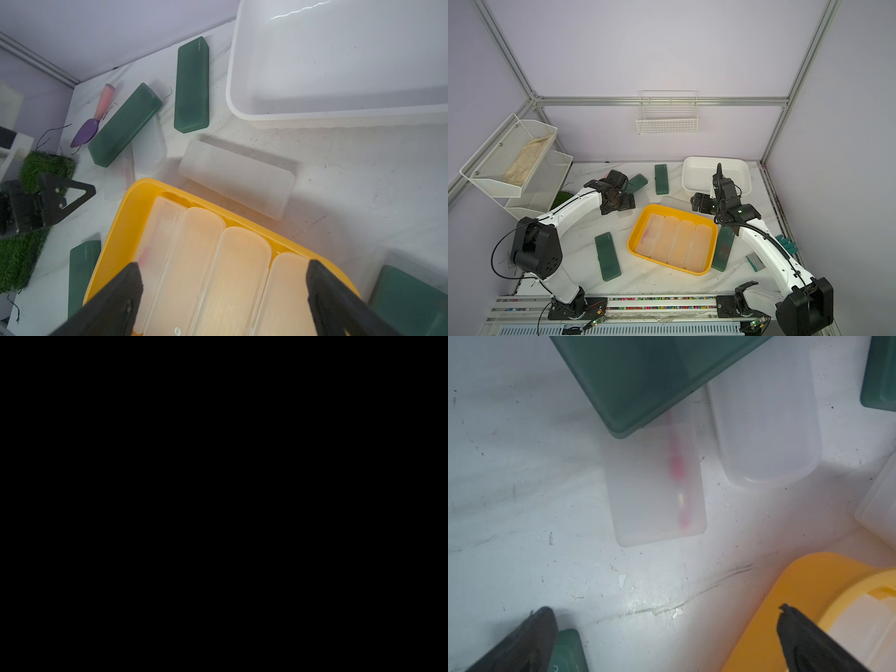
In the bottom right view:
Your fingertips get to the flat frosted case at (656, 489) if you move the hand 1.2 centimeters to the left, 0.7 centimeters up and 10.1 centimeters forward.
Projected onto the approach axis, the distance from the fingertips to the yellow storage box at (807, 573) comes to 5.6 centimeters.
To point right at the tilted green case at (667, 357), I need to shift 0.2 centimeters to the left and 9.4 centimeters up.
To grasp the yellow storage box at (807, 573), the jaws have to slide right.
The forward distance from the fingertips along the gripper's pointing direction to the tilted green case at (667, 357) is 8.4 centimeters.
